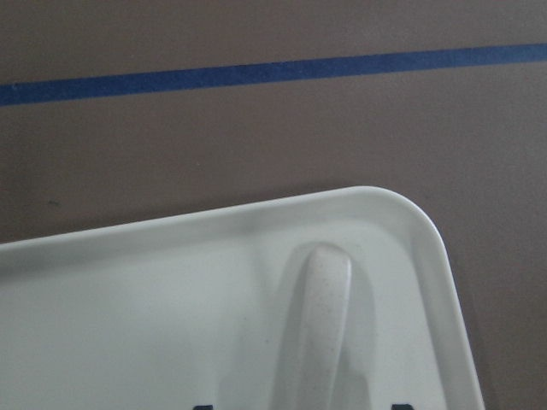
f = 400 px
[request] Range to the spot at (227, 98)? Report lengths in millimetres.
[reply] 180
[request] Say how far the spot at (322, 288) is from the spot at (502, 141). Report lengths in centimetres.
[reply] 11.4
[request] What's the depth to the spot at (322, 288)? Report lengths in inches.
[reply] 6.4
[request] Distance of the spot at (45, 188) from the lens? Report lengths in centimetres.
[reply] 16.5
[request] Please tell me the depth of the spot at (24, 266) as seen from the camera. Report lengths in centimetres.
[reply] 15.5
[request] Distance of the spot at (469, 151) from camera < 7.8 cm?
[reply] Nope
